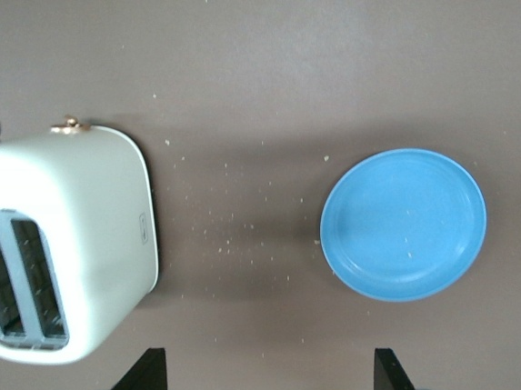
To aim the arm at the white toaster at (83, 236), jog it 0.188 meters left and 0.034 meters up.
Seen from the camera, the white toaster at (83, 236) lies at a depth of 0.328 meters.
